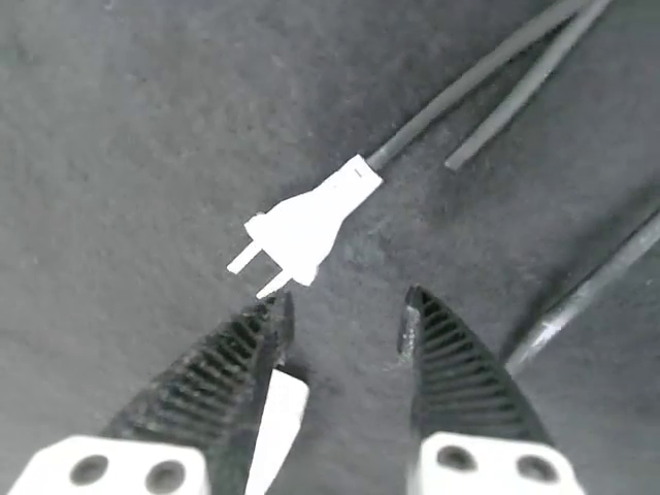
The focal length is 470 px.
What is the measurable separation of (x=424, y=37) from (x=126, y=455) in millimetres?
111

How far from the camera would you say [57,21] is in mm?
134

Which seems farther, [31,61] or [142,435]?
[31,61]

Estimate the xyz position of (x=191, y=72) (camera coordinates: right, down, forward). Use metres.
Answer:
(-0.038, -0.048, 0.134)

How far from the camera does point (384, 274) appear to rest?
0.488 ft

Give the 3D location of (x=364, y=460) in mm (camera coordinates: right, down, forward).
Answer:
(16, 86, 184)

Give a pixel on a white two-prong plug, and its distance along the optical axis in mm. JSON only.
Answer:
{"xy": [304, 227], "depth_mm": 142}

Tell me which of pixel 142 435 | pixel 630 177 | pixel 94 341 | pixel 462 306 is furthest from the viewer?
pixel 94 341

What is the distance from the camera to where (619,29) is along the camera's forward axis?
110 mm

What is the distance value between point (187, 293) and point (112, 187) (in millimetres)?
44

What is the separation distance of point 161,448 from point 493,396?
0.197 feet

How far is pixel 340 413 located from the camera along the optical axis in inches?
6.95

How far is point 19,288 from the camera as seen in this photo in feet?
0.593

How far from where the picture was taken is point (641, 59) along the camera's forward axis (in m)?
0.111

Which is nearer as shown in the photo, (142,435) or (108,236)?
(142,435)

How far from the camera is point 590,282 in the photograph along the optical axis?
134 mm

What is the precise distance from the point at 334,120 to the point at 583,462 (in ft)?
0.477

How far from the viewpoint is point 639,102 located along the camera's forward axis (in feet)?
0.379
